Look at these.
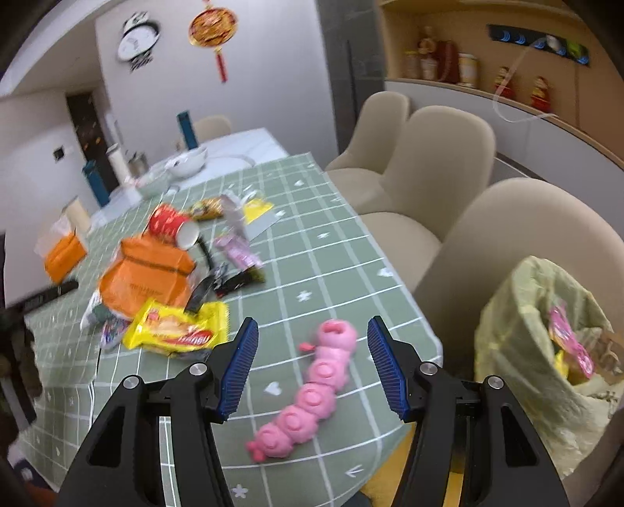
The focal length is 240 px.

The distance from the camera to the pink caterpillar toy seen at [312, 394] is 170 mm.
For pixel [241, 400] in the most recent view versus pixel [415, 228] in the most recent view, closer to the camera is pixel [241, 400] in the most recent view.
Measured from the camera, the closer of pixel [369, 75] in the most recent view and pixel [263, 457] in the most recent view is pixel [263, 457] in the most recent view.
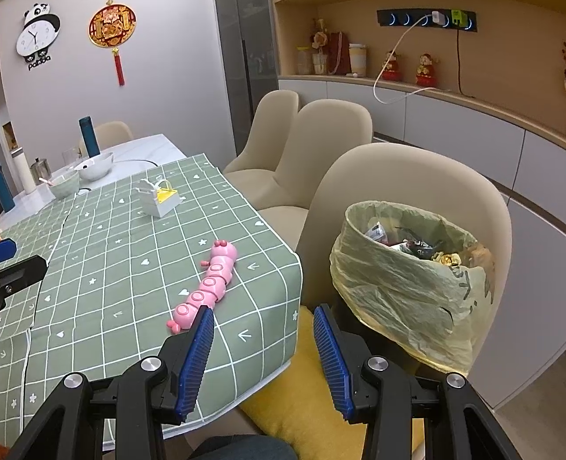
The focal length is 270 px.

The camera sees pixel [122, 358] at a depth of 245 mm.
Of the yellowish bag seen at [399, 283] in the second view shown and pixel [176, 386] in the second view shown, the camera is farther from the yellowish bag seen at [399, 283] in the second view shown.
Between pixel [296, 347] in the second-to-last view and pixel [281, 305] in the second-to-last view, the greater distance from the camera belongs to pixel [281, 305] in the second-to-last view.
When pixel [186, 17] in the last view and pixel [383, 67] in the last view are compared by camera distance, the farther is pixel [186, 17] in the last view.
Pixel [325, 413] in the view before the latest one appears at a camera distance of 163 mm.
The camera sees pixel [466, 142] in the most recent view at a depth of 636 mm.
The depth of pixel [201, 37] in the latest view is 1708 mm.
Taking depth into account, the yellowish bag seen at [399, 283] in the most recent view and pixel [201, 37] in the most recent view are 2290 mm apart.
